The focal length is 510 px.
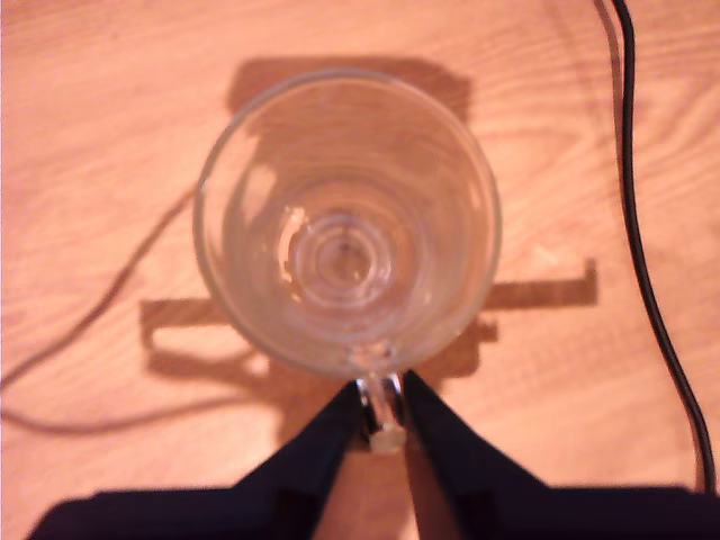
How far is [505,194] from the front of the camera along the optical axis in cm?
22.0

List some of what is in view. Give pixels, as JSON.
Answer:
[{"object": "black cable", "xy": [646, 280]}]

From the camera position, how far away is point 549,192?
22.1 centimetres

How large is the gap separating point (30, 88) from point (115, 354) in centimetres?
11.8

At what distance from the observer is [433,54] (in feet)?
0.73

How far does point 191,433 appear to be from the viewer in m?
0.21

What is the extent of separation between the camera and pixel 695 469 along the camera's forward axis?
218 millimetres

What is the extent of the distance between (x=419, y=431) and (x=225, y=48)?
0.19 m

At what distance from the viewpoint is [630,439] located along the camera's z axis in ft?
0.71

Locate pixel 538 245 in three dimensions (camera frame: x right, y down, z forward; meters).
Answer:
(0.071, -0.015, 0.220)

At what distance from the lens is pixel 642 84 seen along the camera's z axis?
22.5 centimetres

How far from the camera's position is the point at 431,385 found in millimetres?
216

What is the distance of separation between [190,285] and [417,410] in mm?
138

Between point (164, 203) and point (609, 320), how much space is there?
0.641 feet

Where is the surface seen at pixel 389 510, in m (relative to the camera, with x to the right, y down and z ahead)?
(0.007, 0.096, 0.213)
